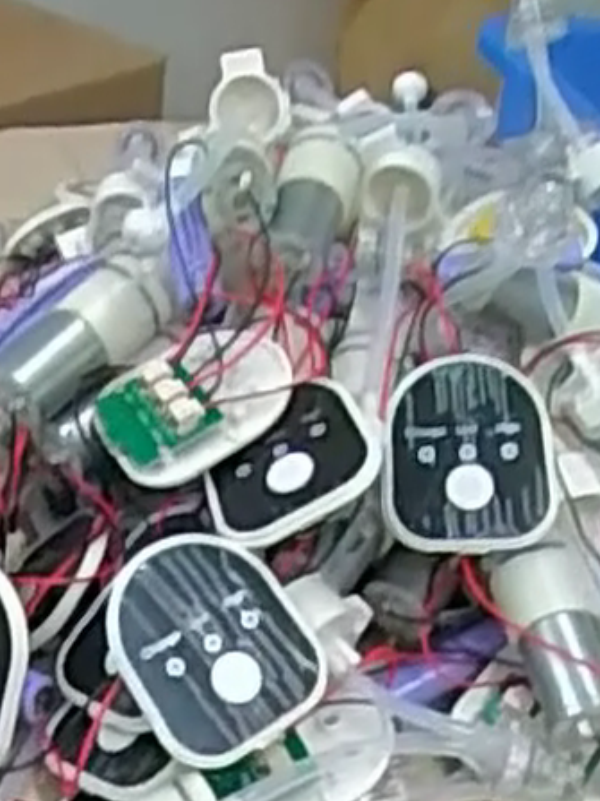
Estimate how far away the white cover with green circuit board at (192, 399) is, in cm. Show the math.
Opposite edges: (110, 456), (283, 347)
True size ≈ 5.9 cm
Size in pixels = √((283 − 110)² + (456 − 347)²) = 204 px
Focal length ≈ 1420 px
Distance = focal length × true size ÷ size in pixels = 1420 × 5.9 ÷ 204 = 41.1 cm
